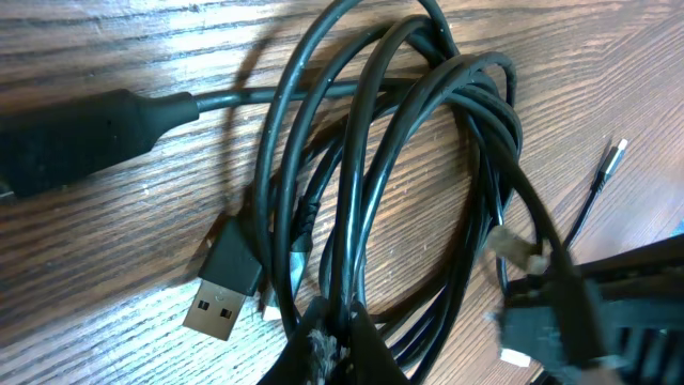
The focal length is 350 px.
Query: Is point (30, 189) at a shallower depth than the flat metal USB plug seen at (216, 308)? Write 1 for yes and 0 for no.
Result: 1
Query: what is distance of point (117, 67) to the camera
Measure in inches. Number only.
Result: 2.9
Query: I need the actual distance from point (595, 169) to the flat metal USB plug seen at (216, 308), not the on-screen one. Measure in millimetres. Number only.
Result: 289
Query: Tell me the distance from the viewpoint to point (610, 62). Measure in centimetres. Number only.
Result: 22.5
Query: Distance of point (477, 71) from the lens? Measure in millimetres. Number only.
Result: 121
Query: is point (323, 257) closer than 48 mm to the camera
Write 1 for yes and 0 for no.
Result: 0
